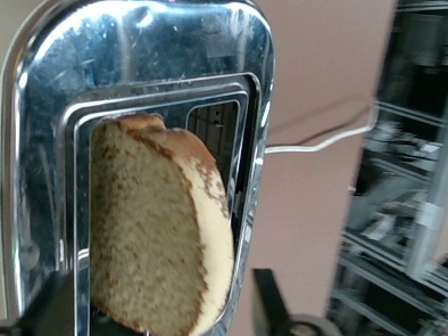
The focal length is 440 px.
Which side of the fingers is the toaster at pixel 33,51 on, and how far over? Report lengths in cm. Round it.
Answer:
left by 4
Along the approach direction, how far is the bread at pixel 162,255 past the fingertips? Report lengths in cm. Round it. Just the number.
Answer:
2
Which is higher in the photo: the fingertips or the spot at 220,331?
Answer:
the fingertips
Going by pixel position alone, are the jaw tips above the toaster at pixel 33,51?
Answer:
no
